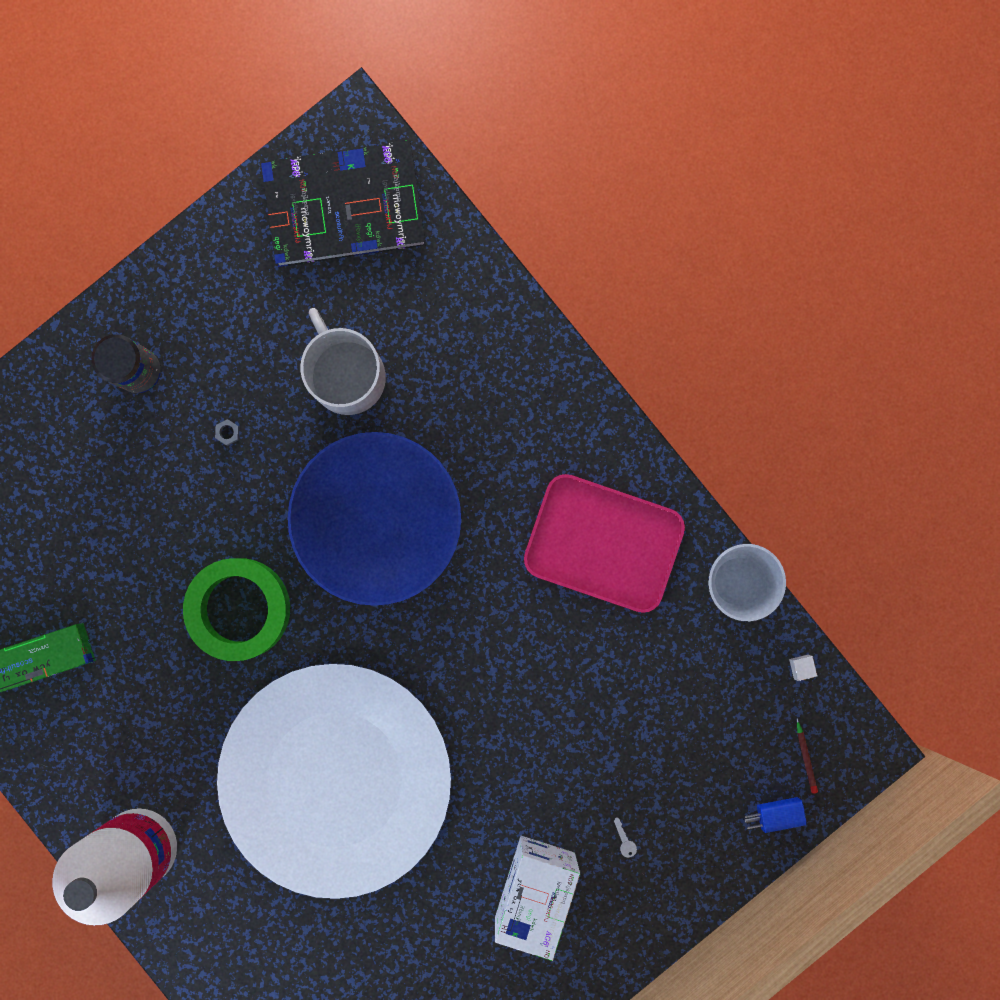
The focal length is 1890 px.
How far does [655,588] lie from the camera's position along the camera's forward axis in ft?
7.110

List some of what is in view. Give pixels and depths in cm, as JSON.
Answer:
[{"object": "pen", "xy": [806, 759], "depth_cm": 215.7}, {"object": "bottle", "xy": [114, 866], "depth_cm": 190.4}]

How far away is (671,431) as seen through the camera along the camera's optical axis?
9.190 ft

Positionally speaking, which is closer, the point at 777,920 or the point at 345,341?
the point at 777,920

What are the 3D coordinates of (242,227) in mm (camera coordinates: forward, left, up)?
(2182, 298, 315)

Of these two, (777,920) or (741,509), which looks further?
(741,509)

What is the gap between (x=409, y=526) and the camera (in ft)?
7.113

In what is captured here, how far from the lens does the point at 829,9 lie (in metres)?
2.821

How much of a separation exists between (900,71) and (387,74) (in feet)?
2.512

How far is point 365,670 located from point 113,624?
11.65 inches

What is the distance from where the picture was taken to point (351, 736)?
2160 millimetres

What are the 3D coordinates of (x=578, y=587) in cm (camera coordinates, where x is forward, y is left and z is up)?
(216.7, -9.0, -10.0)

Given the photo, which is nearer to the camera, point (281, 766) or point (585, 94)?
point (281, 766)

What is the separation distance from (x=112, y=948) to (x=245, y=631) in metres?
0.840

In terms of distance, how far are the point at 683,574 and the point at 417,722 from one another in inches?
13.73

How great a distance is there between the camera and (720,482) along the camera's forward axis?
279.9 cm

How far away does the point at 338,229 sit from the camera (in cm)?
215.6

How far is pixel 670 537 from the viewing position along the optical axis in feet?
7.117
